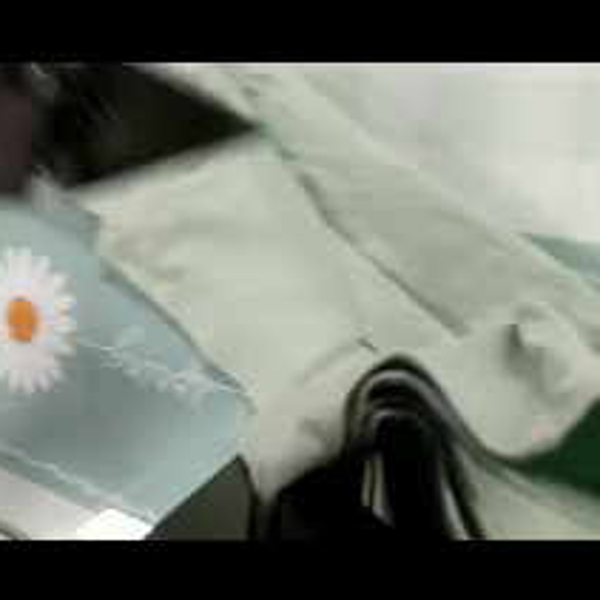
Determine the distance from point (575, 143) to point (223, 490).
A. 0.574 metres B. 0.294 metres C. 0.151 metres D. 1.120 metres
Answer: B
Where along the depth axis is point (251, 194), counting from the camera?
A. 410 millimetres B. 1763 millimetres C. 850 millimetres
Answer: A
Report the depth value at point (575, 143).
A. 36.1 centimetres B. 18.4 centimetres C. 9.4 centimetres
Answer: A
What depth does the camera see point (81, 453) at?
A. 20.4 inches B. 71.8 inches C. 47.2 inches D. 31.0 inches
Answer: A
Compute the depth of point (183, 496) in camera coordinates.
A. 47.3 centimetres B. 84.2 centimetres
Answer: A
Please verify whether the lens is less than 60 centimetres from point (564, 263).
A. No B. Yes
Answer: B
